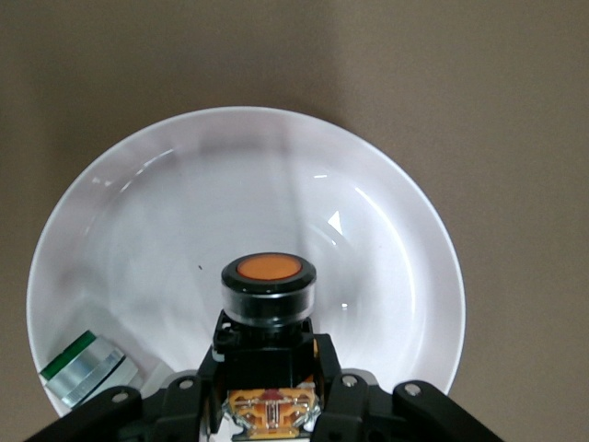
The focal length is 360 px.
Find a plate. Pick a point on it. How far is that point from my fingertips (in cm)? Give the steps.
Where the fingertips would meet: at (273, 352), depth ≈ 16.4 cm
Plate: at (209, 188), depth ≈ 15.6 cm
Ahead = object depth - fingertip depth = 15.6 - 16.4 = -0.8 cm
Right of the fingertips ≈ -2.7 cm
Down from the fingertips ≈ -7.5 cm
Distance = sqrt(ahead^2 + right^2 + down^2) = sqrt((-0.8)^2 + (-2.7)^2 + (-7.5)^2) = 8.0 cm
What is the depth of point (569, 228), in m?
0.17
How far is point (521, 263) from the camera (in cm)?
16.9
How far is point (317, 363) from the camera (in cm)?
13.6
